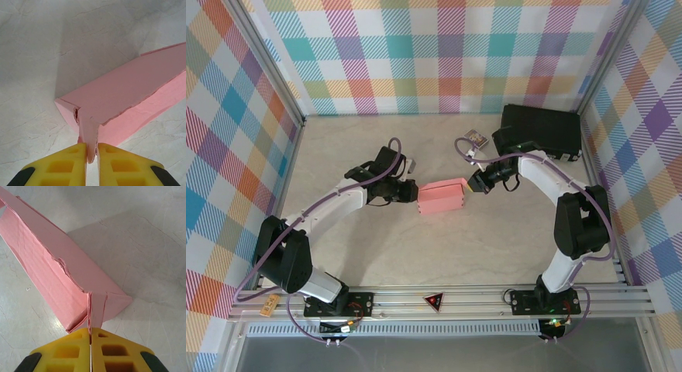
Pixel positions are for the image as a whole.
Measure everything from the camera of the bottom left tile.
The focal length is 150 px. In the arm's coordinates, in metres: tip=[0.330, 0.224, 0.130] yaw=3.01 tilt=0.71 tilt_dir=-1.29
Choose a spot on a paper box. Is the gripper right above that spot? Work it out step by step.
Paper box: at (39, 271)
Spot straight below the gripper: (119, 321)
Offset right in the picture: about -0.051 m
Offset up in the picture: about 0.049 m
Picture right, in the arm's axes = (cos(yaw), sin(yaw)) = (cos(3.01), sin(3.01)) = (-0.991, 0.131)
Picture up, in the arm's axes = (-sin(yaw), cos(yaw)) = (-0.131, -0.991)
Move = offset right * picture right + offset up * picture up = -0.051 * (-0.991, 0.131) + 0.049 * (-0.131, -0.991) = (0.044, -0.055) m
New position = tip + move = (0.330, 0.224) + (0.044, -0.055) = (0.374, 0.169) m
Length of the move = sqrt(0.044^2 + (-0.055)^2) = 0.070 m
Lined up (within 0.02 m)? 0.070 >= 0.02, so no
